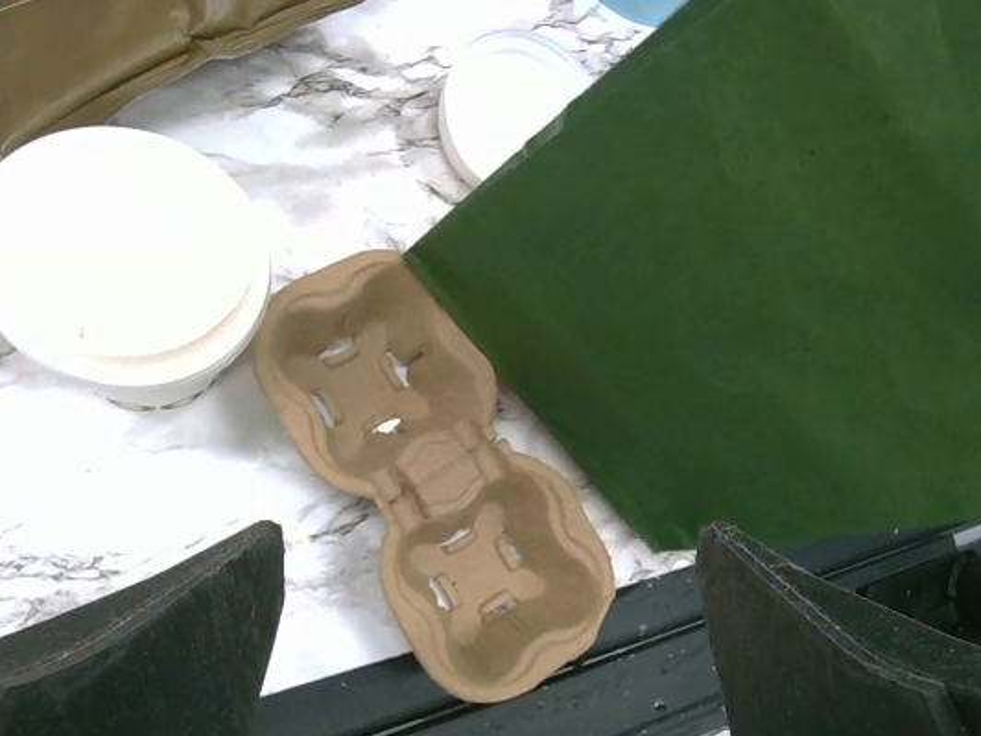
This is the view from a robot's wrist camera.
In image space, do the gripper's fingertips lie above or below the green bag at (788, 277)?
Below
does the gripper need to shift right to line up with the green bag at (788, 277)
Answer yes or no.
Yes
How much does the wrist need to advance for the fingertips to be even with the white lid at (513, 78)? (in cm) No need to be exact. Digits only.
35
